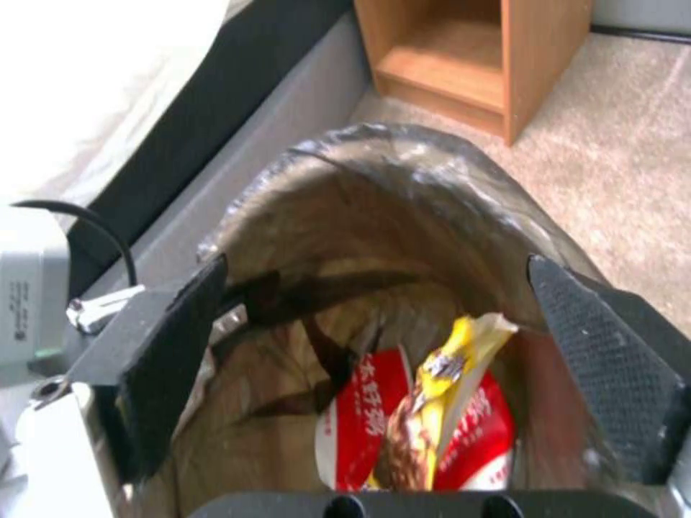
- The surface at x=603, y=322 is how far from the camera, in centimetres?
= 8.6
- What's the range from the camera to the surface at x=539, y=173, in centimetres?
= 69.0
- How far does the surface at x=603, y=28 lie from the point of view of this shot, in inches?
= 31.5
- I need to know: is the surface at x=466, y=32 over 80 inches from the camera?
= Nope.
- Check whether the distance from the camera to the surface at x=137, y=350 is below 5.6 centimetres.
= Nope.
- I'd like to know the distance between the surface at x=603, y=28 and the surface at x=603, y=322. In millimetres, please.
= 980
